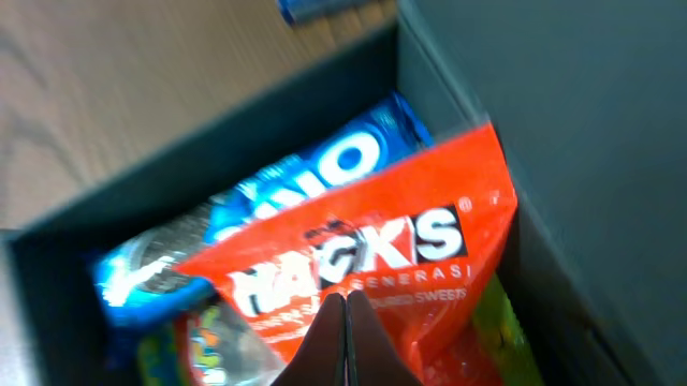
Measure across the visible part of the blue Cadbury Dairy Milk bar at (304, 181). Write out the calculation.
Real size ≈ 16.3 cm
Endpoints: (105, 307), (412, 113)
Size in pixels = √((412 − 105)² + (307 − 113)²) = 363 px
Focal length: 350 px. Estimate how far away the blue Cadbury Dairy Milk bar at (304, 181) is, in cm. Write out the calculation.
Distance from the camera = focal length × real size ÷ size in pixels = 350 × 16.3 ÷ 363 = 15.7 cm
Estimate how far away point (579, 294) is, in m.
0.103
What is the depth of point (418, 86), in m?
0.142
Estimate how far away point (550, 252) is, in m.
0.107
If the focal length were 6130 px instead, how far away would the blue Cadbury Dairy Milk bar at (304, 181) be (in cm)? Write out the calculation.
Distance from the camera = focal length × real size ÷ size in pixels = 6130 × 16.3 ÷ 363 = 275.3 cm
